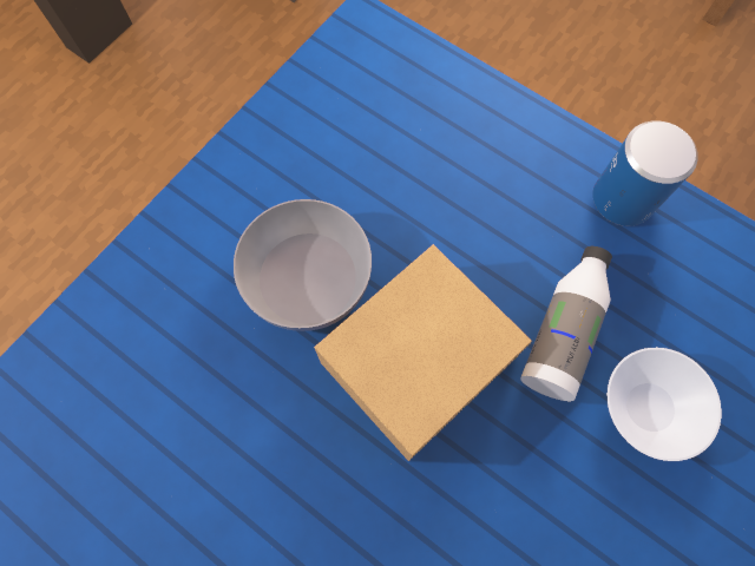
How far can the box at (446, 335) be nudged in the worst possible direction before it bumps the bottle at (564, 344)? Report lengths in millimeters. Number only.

9

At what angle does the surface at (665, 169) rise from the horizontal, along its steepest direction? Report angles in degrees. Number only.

0

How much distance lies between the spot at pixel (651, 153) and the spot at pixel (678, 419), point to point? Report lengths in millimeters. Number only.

275

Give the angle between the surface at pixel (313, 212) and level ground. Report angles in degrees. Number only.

75

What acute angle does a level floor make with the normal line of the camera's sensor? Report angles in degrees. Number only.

70

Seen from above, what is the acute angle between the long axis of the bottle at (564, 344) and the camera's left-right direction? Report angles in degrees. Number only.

65

